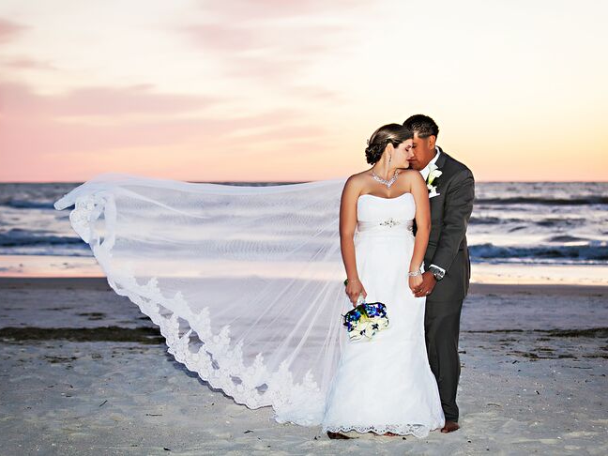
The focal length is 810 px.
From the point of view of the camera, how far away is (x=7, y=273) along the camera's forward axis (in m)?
17.3

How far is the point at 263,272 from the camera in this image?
6.28 m

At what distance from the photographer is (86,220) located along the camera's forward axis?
5.74m

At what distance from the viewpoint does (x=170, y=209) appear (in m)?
6.21

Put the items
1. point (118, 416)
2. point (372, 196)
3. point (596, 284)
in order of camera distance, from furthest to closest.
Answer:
point (596, 284)
point (118, 416)
point (372, 196)

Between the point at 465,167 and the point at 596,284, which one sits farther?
the point at 596,284

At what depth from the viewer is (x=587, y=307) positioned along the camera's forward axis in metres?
12.2

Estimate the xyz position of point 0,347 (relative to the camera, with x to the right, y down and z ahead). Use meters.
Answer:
(-3.32, 1.31, 8.77)

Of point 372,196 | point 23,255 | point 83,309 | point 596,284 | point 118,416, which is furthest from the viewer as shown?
point 23,255

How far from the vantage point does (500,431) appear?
5.69m

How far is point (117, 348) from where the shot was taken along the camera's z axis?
8.81m

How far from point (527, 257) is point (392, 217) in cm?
1859

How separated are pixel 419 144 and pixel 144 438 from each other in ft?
9.03

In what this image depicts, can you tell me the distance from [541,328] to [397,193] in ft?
19.3

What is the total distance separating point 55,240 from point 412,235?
2303cm

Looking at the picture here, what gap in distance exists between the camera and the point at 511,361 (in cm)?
817

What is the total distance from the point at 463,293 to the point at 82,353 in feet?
15.3

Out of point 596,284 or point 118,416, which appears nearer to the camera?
point 118,416

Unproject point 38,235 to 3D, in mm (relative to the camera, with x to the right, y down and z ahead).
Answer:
(-9473, 251, 28704)

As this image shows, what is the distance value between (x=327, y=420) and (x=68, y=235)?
2388 centimetres

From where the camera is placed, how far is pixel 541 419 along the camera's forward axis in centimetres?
603

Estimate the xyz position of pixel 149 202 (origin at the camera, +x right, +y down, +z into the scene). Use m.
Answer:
(-1.18, -0.20, 6.14)
